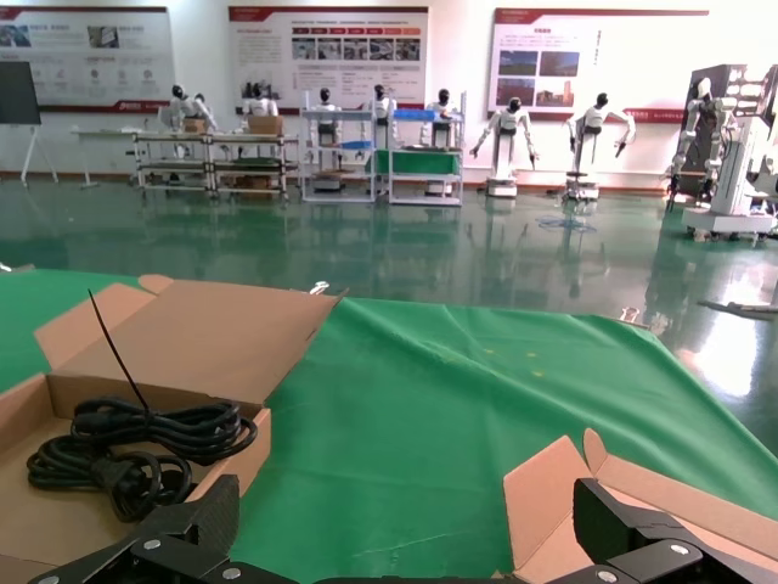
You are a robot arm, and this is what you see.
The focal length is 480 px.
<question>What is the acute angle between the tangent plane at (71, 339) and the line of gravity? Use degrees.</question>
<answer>55°</answer>
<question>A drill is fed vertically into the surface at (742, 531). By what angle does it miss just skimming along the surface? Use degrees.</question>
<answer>87°</answer>
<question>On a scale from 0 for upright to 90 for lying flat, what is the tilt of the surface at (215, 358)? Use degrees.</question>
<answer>83°</answer>
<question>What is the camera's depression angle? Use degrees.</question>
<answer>21°</answer>
